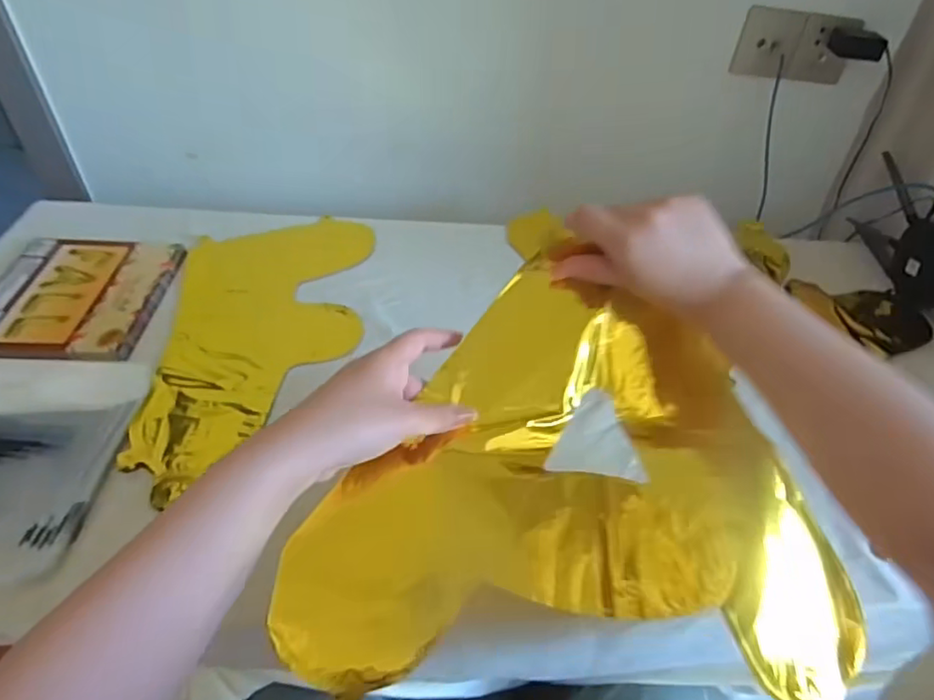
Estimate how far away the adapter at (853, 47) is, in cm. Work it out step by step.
Endpoints: (825, 42), (888, 47)
Real size ≈ 8.9 cm
Size in the image = √((888 - 825)² + (47 - 42)²) = 63 px
Focal length ≈ 600 px
Depth = focal length · real size / size in the image = 600 · 8.9 / 63 = 84.8 cm
